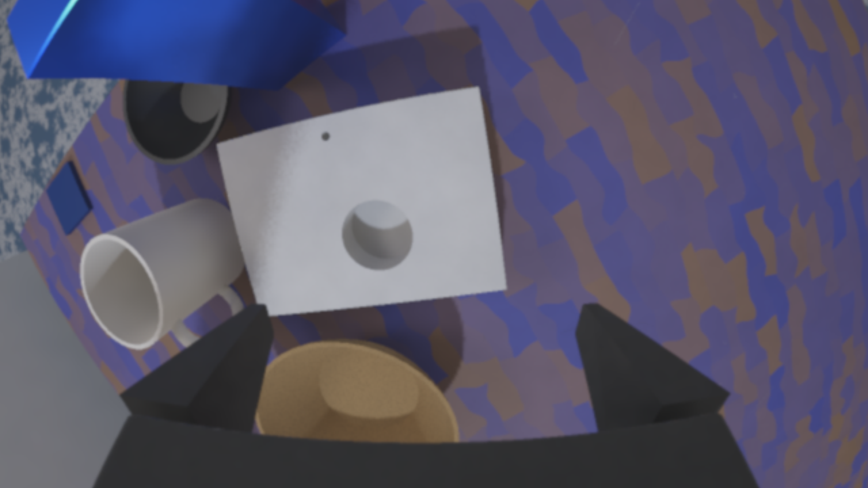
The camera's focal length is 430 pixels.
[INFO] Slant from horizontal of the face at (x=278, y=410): 62°
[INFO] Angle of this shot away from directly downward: 17°
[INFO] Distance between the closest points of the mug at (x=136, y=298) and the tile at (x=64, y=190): 0.11 meters
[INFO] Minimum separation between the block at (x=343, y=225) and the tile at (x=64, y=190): 0.21 meters
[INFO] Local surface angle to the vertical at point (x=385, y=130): 90°
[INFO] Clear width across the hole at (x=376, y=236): 0.05 meters
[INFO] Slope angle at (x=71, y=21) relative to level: 89°
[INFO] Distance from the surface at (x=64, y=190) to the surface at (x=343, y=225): 0.33 meters
